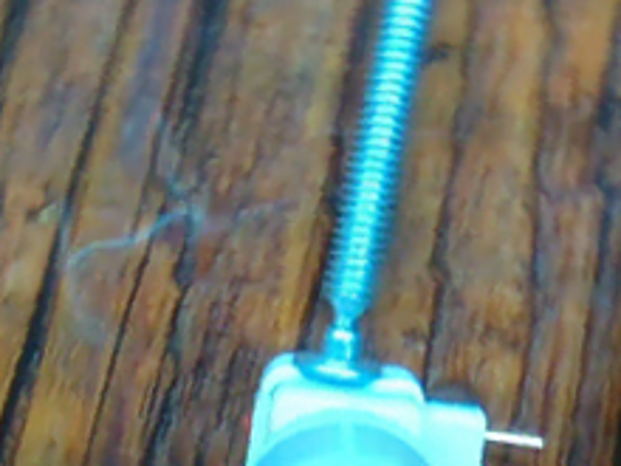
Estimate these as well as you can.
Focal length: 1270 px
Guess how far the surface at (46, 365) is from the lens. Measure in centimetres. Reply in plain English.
In this image, the depth of the surface at (46, 365) is roughly 36.7 centimetres.
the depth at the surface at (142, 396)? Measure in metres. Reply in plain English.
Seen from the camera, the surface at (142, 396) lies at a depth of 0.367 metres.
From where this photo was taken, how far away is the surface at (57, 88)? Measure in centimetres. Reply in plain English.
In this image, the depth of the surface at (57, 88) is roughly 36.1 centimetres.
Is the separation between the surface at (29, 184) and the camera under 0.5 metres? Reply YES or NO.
YES
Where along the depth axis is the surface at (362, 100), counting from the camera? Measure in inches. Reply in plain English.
Relative to the camera, the surface at (362, 100) sits at a depth of 14.2 inches.
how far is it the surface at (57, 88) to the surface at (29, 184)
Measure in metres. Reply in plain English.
As the crow flies, the surface at (57, 88) to the surface at (29, 184) is 0.028 metres.
